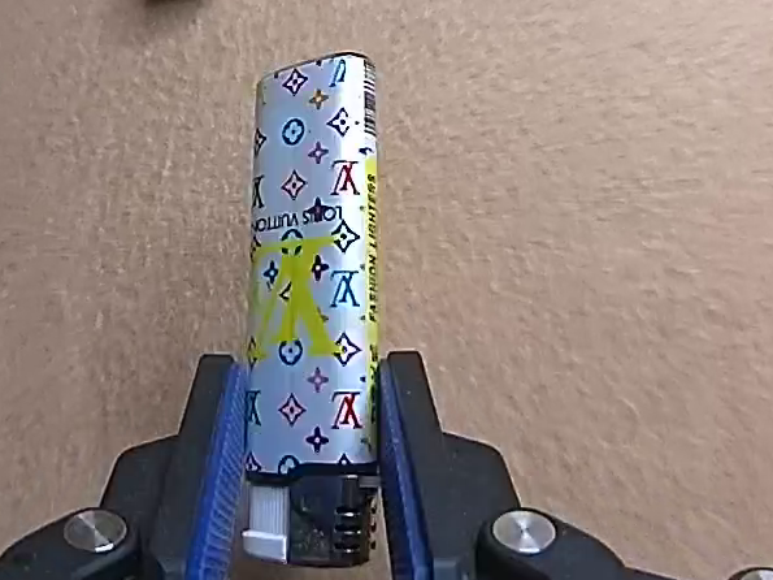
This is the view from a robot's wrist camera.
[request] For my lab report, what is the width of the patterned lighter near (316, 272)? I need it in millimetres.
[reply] 19
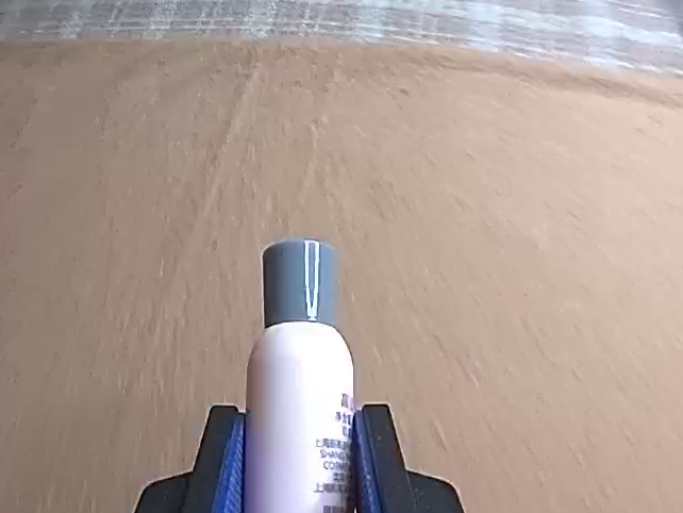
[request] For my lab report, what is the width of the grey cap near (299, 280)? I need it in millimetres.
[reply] 14
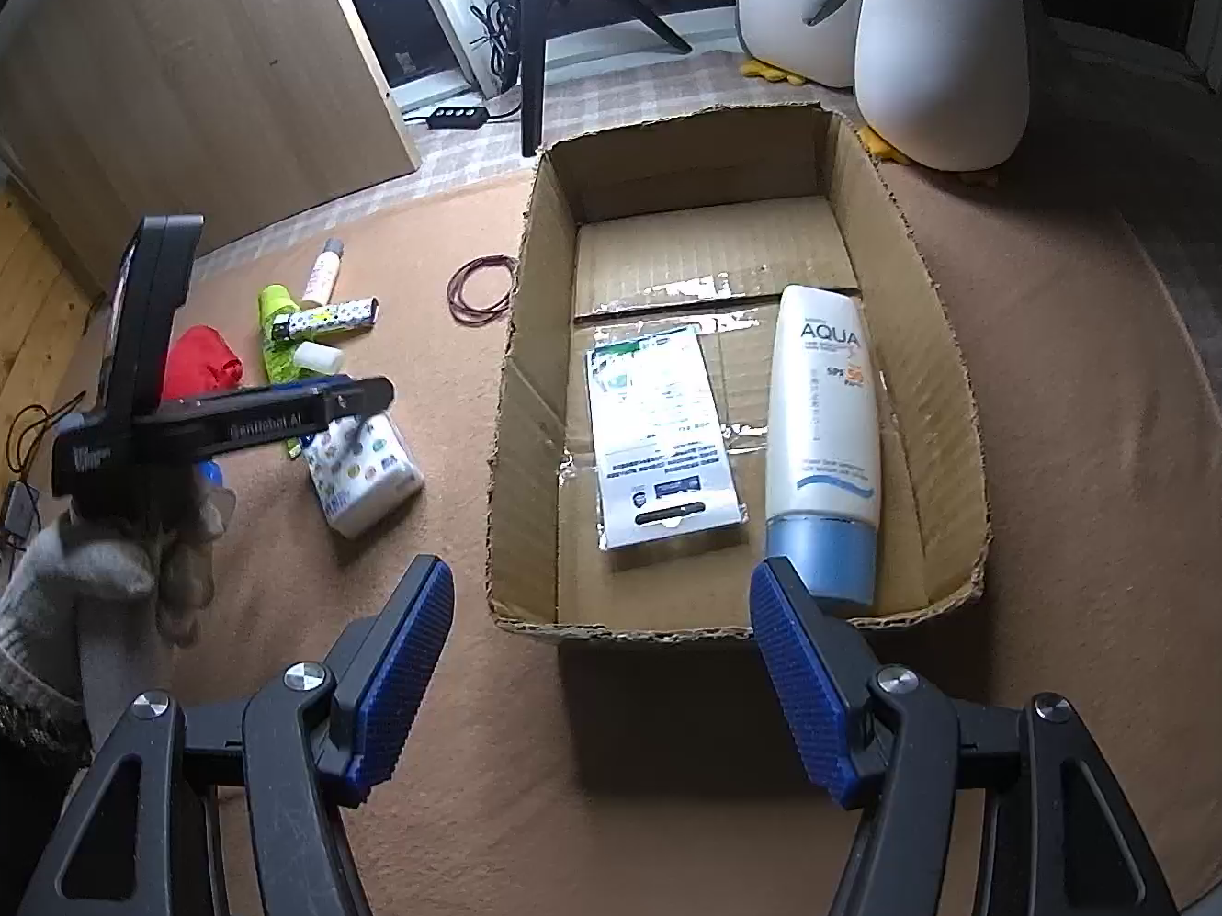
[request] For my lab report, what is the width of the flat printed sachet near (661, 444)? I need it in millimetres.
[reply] 56
